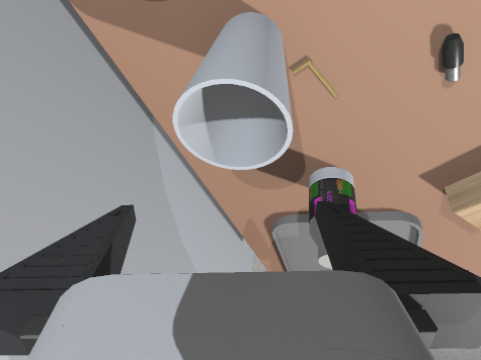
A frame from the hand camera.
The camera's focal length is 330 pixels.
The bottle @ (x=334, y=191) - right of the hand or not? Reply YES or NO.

YES

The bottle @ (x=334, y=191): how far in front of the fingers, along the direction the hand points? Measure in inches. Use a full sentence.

To be level with the bottle @ (x=334, y=191), the gripper must still advance 6.7in.

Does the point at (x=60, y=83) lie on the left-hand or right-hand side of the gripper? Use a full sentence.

The point at (x=60, y=83) lies to the gripper's left.

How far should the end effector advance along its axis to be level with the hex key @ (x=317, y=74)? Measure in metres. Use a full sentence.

The approach depth from the fingertips to the hex key @ (x=317, y=74) is about 0.161m.

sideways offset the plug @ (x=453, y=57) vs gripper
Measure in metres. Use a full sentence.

To be in line with the plug @ (x=453, y=57), the fingertips should slide 0.157m to the right.

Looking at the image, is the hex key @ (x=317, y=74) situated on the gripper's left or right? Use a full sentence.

The hex key @ (x=317, y=74) lies to the gripper's right.

